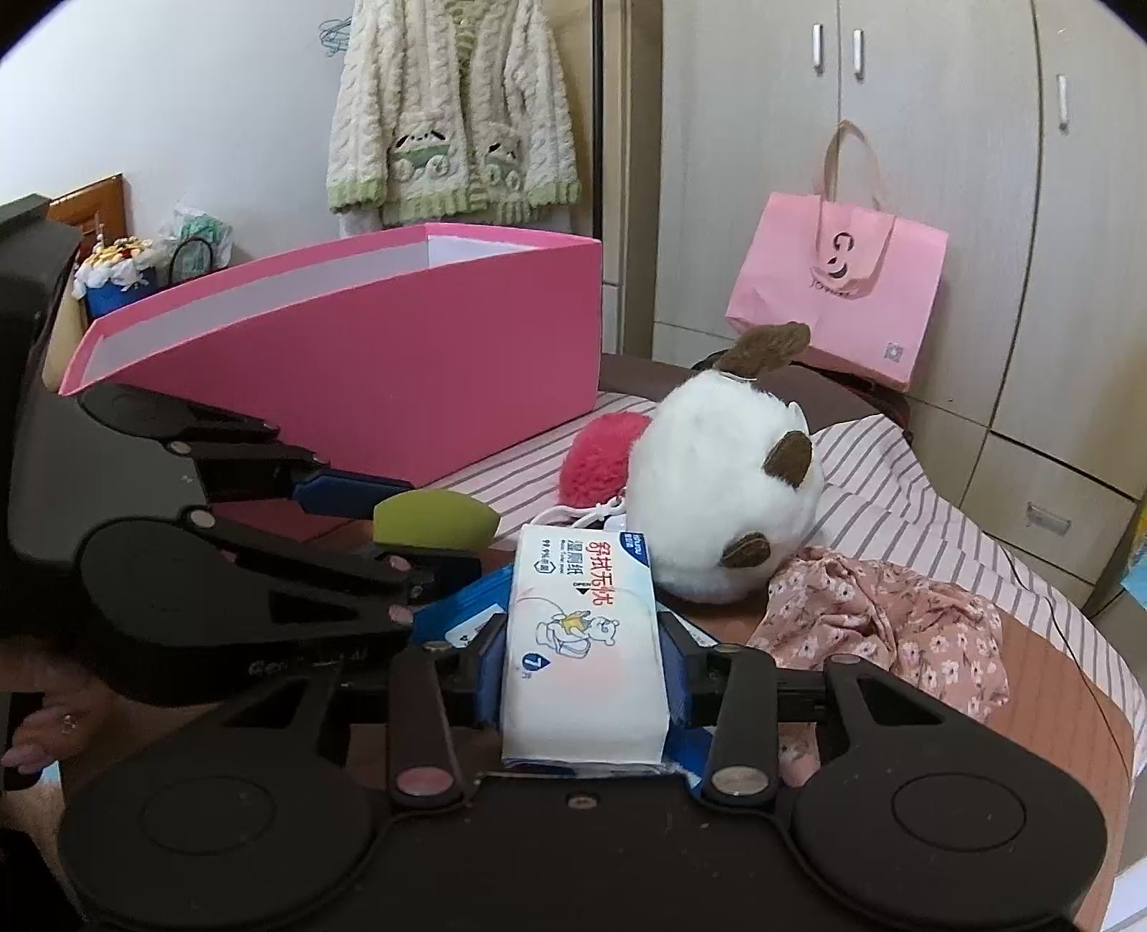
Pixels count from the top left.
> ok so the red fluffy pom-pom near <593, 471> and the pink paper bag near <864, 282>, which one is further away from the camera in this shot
That's the pink paper bag.
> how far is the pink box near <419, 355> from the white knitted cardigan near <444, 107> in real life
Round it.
The distance is about 96 centimetres.
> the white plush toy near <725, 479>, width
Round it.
I'd estimate 7 centimetres.
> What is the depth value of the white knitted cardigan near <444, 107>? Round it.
Its depth is about 82 centimetres.
